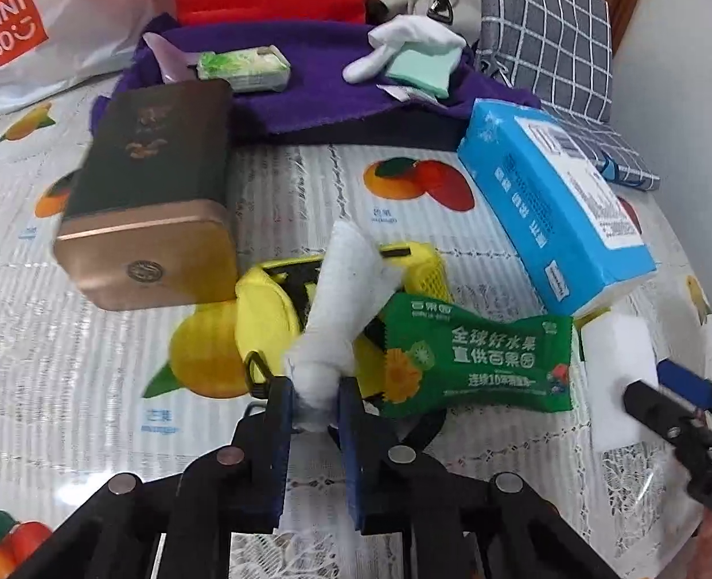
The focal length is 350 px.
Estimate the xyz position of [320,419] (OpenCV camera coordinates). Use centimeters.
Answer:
(-1.2, 4.5, 11.6)

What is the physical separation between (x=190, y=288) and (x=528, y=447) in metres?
0.190

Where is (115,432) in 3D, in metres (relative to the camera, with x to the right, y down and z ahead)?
(-0.107, 0.065, 0.123)

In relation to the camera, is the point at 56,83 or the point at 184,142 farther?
the point at 56,83

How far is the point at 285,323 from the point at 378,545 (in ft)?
0.348

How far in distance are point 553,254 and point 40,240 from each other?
327 mm

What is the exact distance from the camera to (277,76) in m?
0.255

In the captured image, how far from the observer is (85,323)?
145 millimetres

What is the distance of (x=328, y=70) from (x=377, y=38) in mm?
62

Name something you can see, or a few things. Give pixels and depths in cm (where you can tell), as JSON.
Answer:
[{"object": "dark tin", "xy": [152, 203], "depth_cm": 11.6}, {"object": "purple towel", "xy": [307, 93], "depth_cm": 27.4}, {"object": "white glove", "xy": [392, 45], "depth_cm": 28.4}, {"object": "yellow mesh pouch", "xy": [270, 313]}, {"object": "white fluffy cloth", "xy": [347, 290], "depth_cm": 13.7}, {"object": "plastic bag", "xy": [26, 19]}]

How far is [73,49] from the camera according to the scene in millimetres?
207

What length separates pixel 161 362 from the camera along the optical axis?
0.146 m

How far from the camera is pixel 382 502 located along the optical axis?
67 mm

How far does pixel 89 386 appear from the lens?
13.0cm

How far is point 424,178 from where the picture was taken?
0.245 metres

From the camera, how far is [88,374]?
0.132 m

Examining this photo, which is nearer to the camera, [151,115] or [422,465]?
[422,465]

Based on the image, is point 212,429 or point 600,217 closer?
point 212,429
